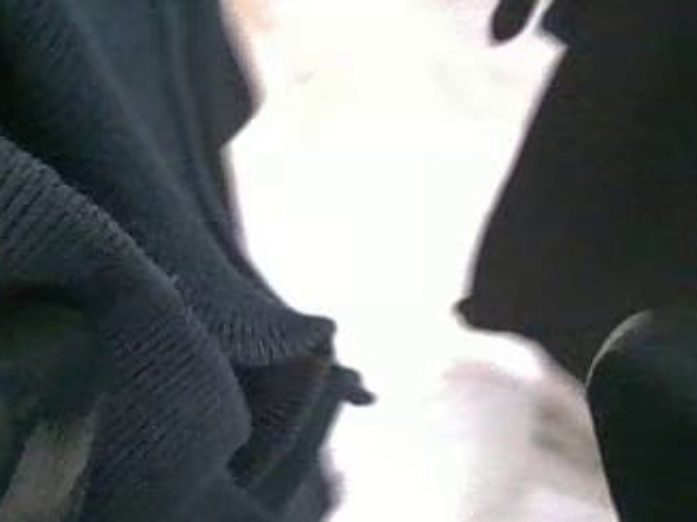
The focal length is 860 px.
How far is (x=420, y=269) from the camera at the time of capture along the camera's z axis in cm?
83.9

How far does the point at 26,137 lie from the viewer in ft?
0.32

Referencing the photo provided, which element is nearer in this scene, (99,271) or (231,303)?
(99,271)

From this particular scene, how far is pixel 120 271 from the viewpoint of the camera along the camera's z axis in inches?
3.59

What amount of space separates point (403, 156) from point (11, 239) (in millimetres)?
821

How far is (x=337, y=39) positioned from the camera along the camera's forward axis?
952 mm

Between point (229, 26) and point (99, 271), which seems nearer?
point (99, 271)

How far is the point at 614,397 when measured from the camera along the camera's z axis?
0.10 m

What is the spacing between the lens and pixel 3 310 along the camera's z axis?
83mm

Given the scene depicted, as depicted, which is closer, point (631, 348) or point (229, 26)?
point (631, 348)

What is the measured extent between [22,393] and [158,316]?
27 millimetres

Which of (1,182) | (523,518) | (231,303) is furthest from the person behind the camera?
(523,518)

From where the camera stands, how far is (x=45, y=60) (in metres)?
0.09

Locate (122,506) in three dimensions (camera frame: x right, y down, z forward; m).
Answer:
(-0.027, 0.029, 0.097)

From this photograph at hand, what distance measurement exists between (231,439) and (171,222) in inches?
1.18

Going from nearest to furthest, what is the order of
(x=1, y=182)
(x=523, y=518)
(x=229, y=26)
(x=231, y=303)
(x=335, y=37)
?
1. (x=1, y=182)
2. (x=231, y=303)
3. (x=229, y=26)
4. (x=523, y=518)
5. (x=335, y=37)

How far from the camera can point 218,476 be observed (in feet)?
0.36

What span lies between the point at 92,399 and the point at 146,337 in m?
0.01

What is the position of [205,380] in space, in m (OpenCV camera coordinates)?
(-0.018, 0.015, 0.103)

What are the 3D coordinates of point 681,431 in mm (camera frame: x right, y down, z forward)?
(31, 16, 80)

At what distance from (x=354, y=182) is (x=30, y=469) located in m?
0.82

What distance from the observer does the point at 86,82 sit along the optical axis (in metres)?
0.10
